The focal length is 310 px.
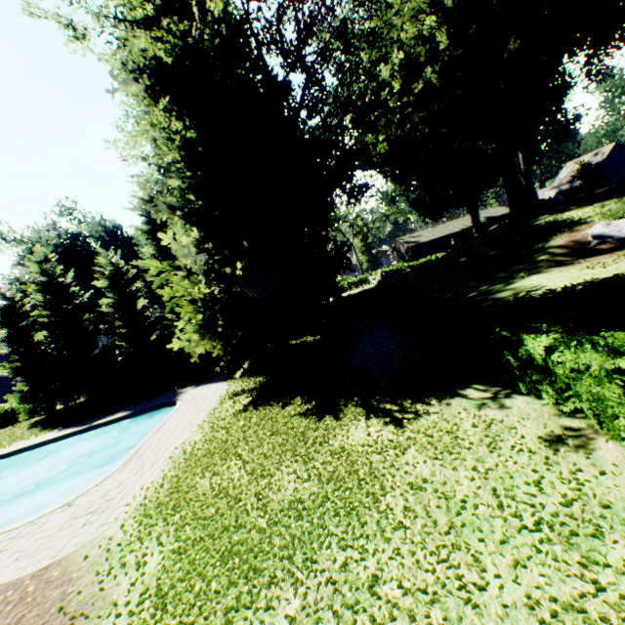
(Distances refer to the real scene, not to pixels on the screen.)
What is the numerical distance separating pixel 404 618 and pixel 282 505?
3.42 metres

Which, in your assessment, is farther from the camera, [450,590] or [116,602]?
[116,602]

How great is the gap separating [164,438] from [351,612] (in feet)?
37.3

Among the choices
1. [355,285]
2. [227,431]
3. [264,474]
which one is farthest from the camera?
[355,285]

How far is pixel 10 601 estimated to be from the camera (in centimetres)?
677

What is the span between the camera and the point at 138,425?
782 inches

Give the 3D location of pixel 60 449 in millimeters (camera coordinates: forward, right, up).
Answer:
(19891, -16068, -8733)

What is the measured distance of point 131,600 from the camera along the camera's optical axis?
228 inches

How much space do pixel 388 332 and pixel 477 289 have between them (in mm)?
7000

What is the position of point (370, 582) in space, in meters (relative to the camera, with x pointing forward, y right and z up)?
(4.73, 0.88, -4.09)

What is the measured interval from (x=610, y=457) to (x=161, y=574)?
28.4 ft

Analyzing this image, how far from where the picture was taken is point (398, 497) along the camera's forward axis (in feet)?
20.3

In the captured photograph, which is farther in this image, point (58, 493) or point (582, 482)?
point (58, 493)

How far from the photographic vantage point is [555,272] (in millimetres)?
16797

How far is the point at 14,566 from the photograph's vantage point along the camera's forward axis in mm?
7906

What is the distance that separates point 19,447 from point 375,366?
23.1 m

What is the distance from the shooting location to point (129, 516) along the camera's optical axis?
27.5ft

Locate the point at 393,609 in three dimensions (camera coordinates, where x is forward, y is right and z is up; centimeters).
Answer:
(428, 110, -407)

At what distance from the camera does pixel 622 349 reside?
222 inches

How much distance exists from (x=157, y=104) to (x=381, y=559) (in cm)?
2009

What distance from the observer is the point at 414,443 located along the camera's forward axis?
25.0 ft

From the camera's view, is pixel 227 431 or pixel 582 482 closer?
pixel 582 482

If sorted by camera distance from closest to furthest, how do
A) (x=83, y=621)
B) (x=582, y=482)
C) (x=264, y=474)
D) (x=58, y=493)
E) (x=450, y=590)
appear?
(x=450, y=590) → (x=582, y=482) → (x=83, y=621) → (x=264, y=474) → (x=58, y=493)
